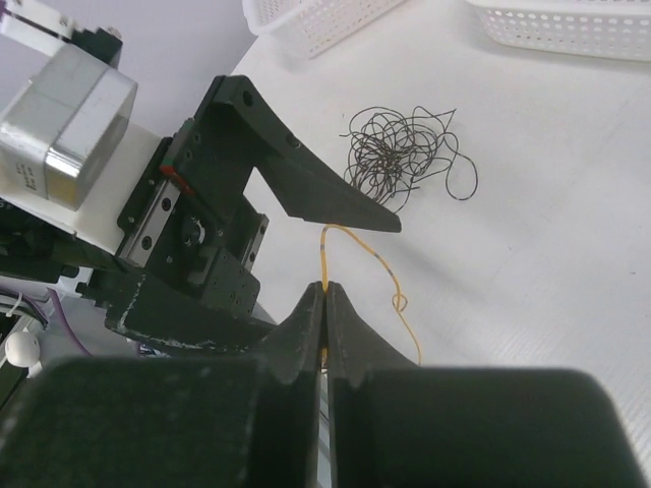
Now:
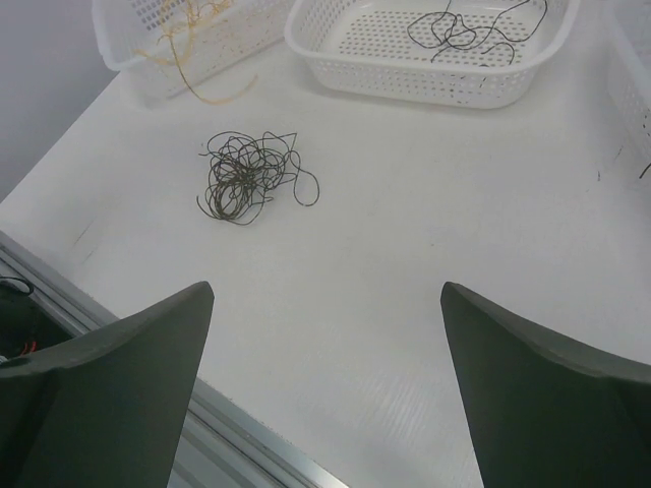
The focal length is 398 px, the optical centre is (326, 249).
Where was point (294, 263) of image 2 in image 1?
[440, 271]
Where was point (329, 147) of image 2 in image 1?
[496, 126]
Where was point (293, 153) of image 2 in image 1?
[449, 135]
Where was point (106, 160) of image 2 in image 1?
hidden
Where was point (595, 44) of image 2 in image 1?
out of view
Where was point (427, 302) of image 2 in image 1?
[616, 353]
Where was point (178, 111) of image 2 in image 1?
[320, 75]
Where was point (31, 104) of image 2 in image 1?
[185, 70]
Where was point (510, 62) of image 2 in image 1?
out of view
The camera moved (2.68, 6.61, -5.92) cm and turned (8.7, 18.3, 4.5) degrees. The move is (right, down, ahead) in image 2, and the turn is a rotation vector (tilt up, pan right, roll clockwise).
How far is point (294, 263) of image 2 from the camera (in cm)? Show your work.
In image 1: (440, 271)
Lens distortion: small
Corrected for the turn = (440, 271) rotated by (-8.7, -18.3, -4.5) degrees = (314, 327)
Shift in y = 327 - 263 = 64 px
Pixels from centre = 327 - 249 = 78 px
Depth = (focal length * move down - pixels from centre * move ahead) / shift = (398 * 6.61 - 78 * (-5.92)) / 64 = (2630.78 - (-461.76)) / 64 = 3092.54 / 64 = 48.3 cm
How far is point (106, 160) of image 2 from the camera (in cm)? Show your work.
In image 1: hidden, so can't triangulate
Depth: about 64.9 cm
